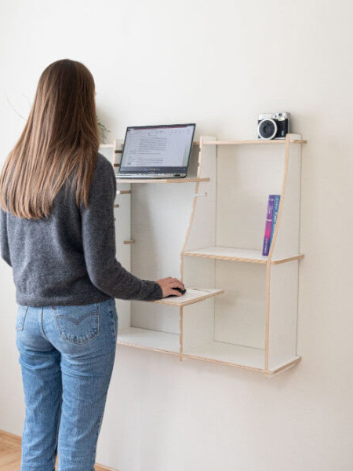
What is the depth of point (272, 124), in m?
2.035
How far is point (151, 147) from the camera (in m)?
2.299
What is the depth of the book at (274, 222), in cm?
201.6
